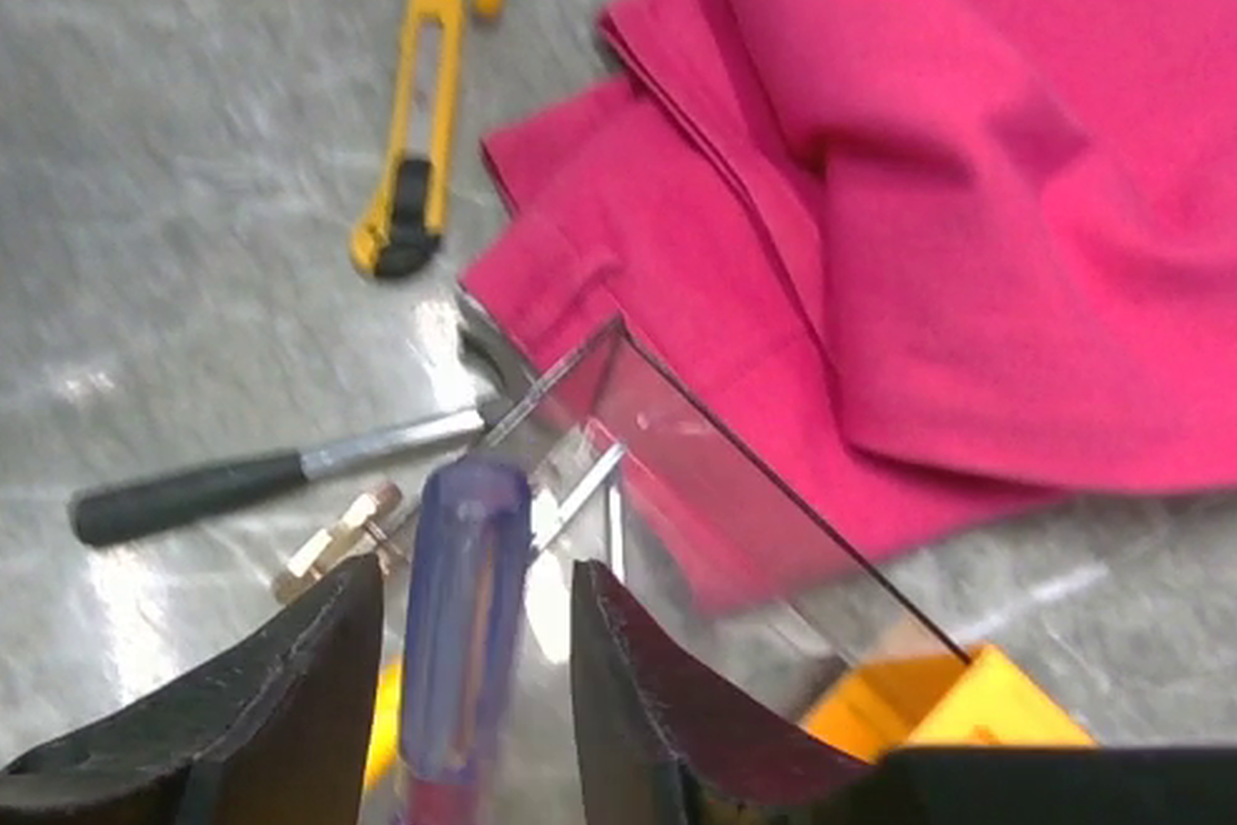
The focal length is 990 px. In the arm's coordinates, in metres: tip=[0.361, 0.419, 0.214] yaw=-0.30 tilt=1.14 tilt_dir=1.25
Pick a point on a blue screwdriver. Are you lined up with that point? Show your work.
Blue screwdriver: at (472, 537)
Where the gripper would land if lowered vertically: (471, 580)
Error right in the picture ≈ 0.000 m
Error up in the picture ≈ 0.003 m
Picture right, in the arm's axes = (cos(yaw), sin(yaw)) = (cos(-0.30), sin(-0.30)) = (0.955, -0.296)
Picture up, in the arm's axes = (-sin(yaw), cos(yaw)) = (0.296, 0.955)
Move = error right * picture right + error up * picture up = 0.000 * (0.955, -0.296) + 0.003 * (0.296, 0.955) = (0.001, 0.003) m
Target = tip + move = (0.361, 0.419) + (0.001, 0.003) = (0.362, 0.422) m
Length of the move = sqrt(0.001^2 + 0.003^2) = 0.003 m
Lined up (within 0.02 m)? 0.003 < 0.02, so yes
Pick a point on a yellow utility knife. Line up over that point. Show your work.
Yellow utility knife: at (400, 226)
Where the gripper would land if lowered vertically: (471, 580)
Error right in the picture ≈ -0.028 m
Error up in the picture ≈ 0.158 m
Picture right, in the arm's axes = (cos(yaw), sin(yaw)) = (cos(-0.30), sin(-0.30)) = (0.955, -0.296)
Picture up, in the arm's axes = (-sin(yaw), cos(yaw)) = (0.296, 0.955)
Move = error right * picture right + error up * picture up = -0.028 * (0.955, -0.296) + 0.158 * (0.296, 0.955) = (0.020, 0.159) m
Target = tip + move = (0.361, 0.419) + (0.020, 0.159) = (0.381, 0.578) m
Length of the move = sqrt(0.020^2 + 0.159^2) = 0.160 m
Lined up already (within 0.02 m)? 0.160 >= 0.02, so no
